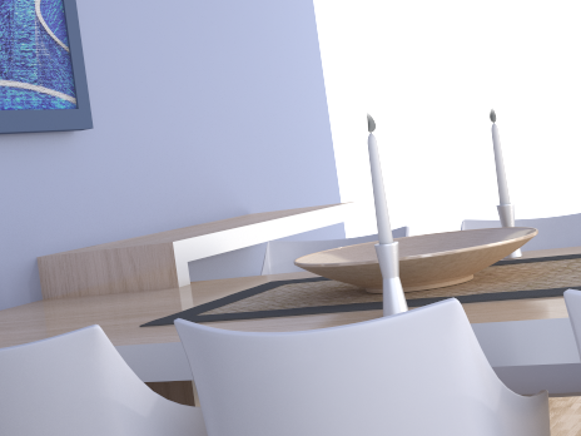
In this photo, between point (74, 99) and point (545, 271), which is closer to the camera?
point (545, 271)

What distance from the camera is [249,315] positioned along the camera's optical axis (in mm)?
2139

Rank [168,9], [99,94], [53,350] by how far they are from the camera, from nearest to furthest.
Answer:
1. [53,350]
2. [99,94]
3. [168,9]

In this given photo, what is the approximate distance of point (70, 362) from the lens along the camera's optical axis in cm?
171

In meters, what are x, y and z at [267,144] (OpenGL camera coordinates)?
(-0.09, 0.30, -4.51)

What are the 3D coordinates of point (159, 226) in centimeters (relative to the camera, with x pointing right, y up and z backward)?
(-44, -3, -374)

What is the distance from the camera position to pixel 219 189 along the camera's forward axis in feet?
13.6

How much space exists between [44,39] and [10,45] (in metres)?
0.15

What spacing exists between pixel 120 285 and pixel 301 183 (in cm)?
182

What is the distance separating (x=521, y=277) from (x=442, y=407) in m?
0.74

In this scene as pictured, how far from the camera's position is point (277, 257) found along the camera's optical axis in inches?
127

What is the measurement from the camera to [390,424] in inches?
58.5

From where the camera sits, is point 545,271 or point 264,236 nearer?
point 545,271

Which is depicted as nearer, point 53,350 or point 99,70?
point 53,350

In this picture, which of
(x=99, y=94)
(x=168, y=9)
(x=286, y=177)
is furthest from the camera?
(x=286, y=177)

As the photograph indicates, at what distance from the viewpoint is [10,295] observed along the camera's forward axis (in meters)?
3.05

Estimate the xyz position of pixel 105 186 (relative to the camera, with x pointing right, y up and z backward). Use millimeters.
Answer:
(-583, 101, -3493)

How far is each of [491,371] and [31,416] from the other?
2.35ft

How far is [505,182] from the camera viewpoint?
255 centimetres

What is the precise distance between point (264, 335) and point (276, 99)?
3.19m

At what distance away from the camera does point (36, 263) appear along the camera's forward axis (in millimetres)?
3162

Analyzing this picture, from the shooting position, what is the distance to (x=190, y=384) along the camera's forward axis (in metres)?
2.98

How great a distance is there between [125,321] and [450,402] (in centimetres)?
103
